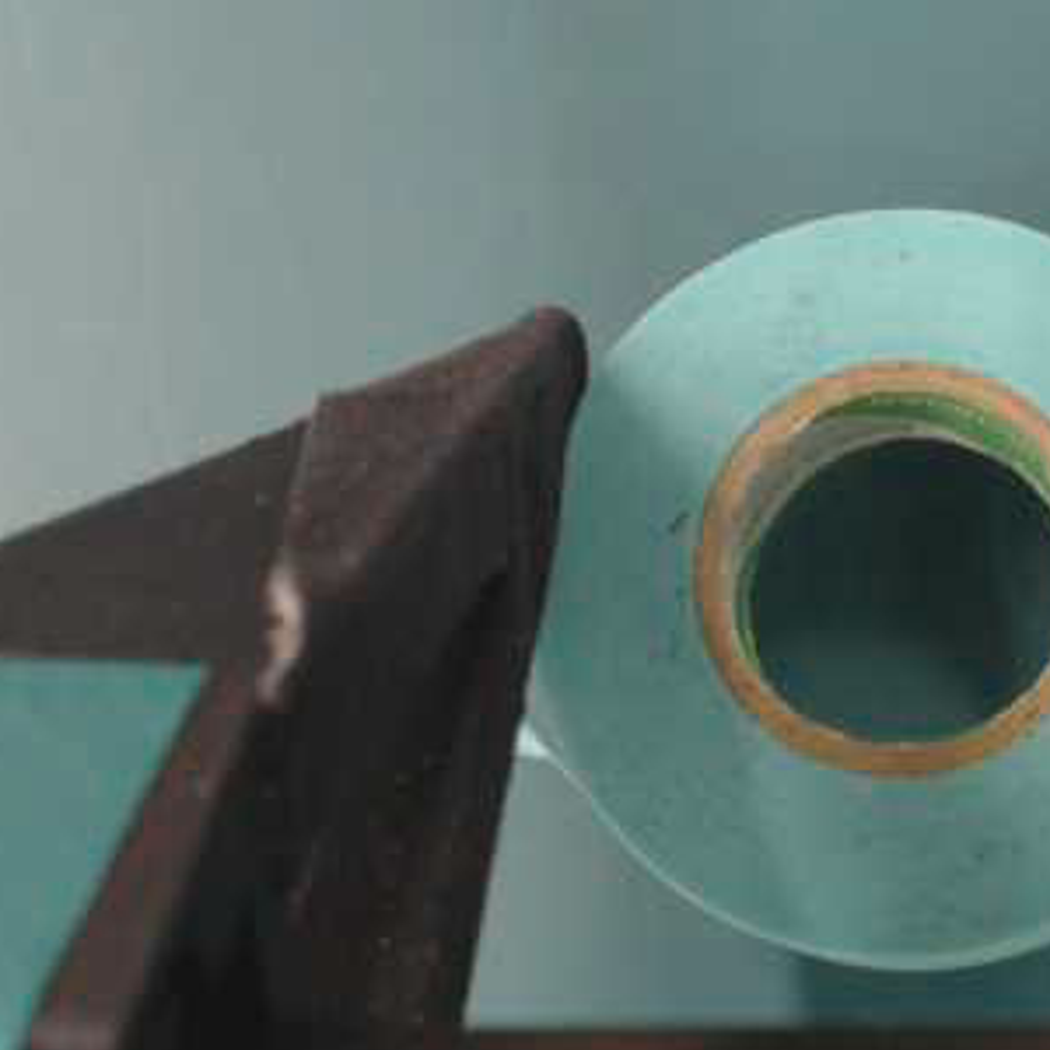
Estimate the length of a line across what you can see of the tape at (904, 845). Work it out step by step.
Real size: about 5.3 cm
Edges: (850, 965), (982, 217)
Size in pixels = sqrt((982 - 850)^2 + (965 - 217)^2) = 760 px
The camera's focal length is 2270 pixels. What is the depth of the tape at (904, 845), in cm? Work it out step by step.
Depth = focal length * real size / size in pixels = 2270 * 5.3 / 760 = 15.8 cm
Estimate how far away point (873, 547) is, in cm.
18.2
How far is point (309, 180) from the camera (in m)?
0.197
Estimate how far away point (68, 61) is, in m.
0.203
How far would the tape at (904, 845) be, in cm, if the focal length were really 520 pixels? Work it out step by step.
Depth = focal length * real size / size in pixels = 520 * 5.3 / 760 = 3.6 cm
